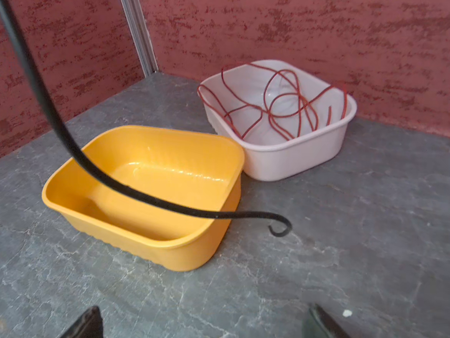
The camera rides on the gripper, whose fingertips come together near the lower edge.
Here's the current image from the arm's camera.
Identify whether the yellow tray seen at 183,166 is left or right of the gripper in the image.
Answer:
left
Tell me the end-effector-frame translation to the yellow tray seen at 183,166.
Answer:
left: 1.8 cm; down: 7.8 cm; forward: 28.9 cm
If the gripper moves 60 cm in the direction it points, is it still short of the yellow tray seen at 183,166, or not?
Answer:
no
